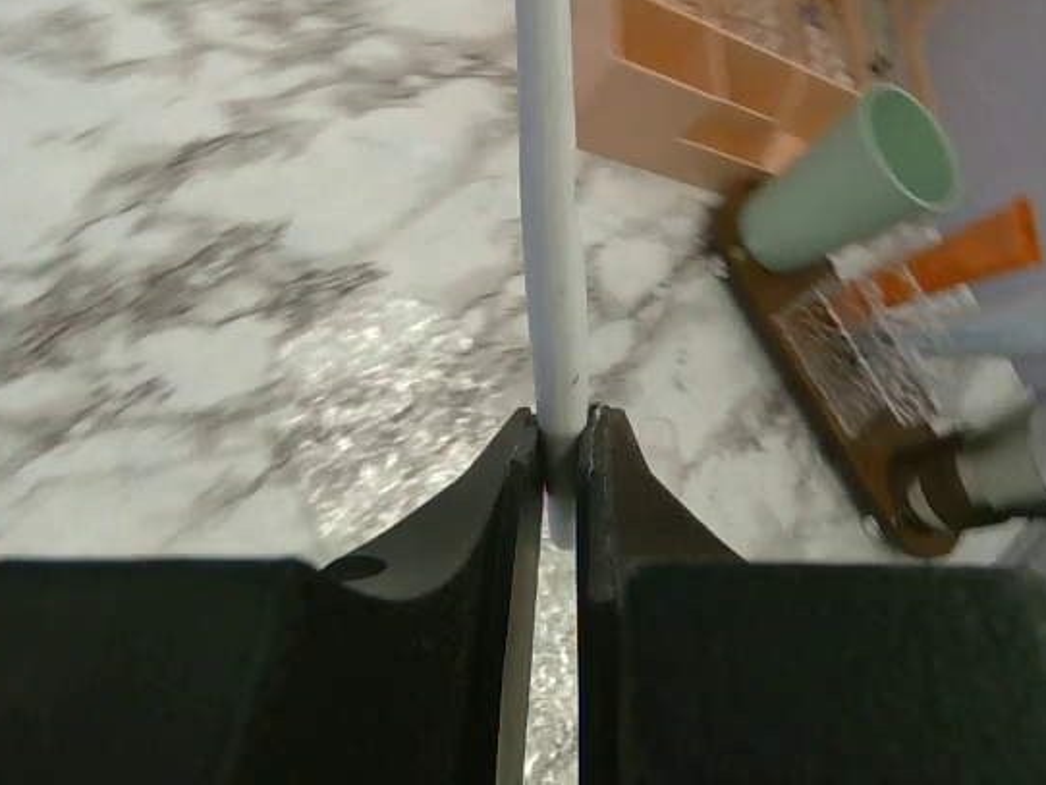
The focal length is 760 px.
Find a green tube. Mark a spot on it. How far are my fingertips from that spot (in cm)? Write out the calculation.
Where the fingertips would meet: pixel (564, 426), depth ≈ 14.9 cm
Green tube: pixel (875, 195), depth ≈ 44.6 cm
Ahead = object depth − fingertip depth = 44.6 − 14.9 = 29.7 cm
Right of the fingertips ≈ 16.9 cm
Down from the fingertips ≈ -9.9 cm
Total distance = √(ahead² + right² + down²) = √(29.7² + 16.9² + (-9.9)²) = 35.6 cm
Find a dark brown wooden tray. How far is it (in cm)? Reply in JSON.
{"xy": [857, 458], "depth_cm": 52.5}
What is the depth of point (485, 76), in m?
0.503
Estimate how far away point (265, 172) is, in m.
0.398
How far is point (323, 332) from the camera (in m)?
0.384
